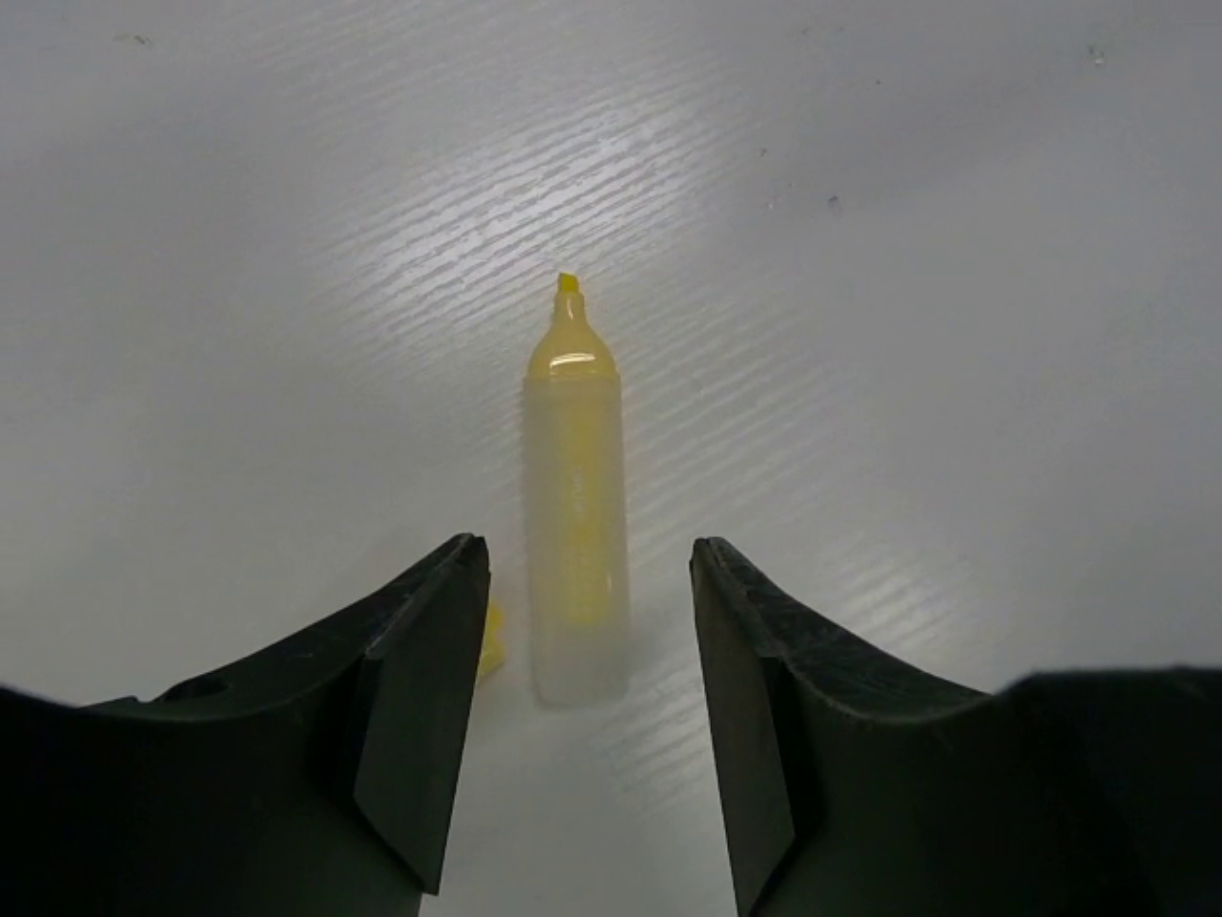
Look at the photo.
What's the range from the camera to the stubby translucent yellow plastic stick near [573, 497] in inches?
7.0 inches
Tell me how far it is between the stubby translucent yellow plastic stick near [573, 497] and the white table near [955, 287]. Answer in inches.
4.7 inches
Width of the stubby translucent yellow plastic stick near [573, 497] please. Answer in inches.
1.0 inches
